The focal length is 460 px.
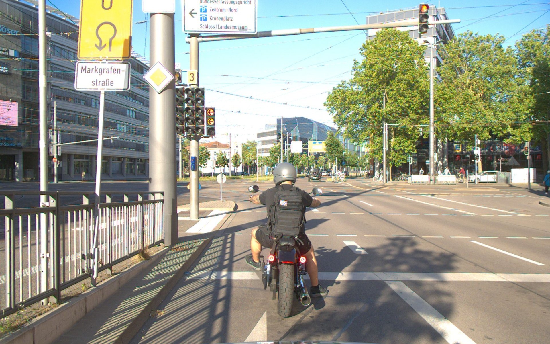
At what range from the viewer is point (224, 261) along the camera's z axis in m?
7.77

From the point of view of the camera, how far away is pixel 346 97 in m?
63.4

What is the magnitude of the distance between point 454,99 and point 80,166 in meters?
61.1

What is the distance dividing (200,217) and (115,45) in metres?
9.21

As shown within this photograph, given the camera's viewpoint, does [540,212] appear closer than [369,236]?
No

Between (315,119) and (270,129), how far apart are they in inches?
402

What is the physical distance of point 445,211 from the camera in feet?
59.1

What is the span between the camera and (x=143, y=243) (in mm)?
6866

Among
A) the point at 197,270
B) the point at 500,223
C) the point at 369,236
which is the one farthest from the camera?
the point at 500,223

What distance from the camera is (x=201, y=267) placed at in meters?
7.53

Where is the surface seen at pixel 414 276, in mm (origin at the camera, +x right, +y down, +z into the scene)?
(2009, 1516, 6863)

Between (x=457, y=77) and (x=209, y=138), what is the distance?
2436 inches

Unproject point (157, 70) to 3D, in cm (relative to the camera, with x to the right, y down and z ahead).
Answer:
(-227, -175, 860)

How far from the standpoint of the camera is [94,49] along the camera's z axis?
5214 mm

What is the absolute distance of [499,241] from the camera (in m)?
10.3

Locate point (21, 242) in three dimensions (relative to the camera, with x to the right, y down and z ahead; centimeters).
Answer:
(-194, 52, 347)

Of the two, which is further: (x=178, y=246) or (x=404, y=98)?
(x=404, y=98)

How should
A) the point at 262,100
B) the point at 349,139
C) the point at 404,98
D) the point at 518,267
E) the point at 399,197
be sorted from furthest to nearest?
the point at 349,139
the point at 404,98
the point at 262,100
the point at 399,197
the point at 518,267

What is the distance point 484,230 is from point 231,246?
722 centimetres

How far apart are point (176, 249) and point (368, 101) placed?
5560cm

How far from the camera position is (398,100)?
6021 centimetres

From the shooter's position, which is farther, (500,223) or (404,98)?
(404,98)

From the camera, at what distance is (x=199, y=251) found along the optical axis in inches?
324
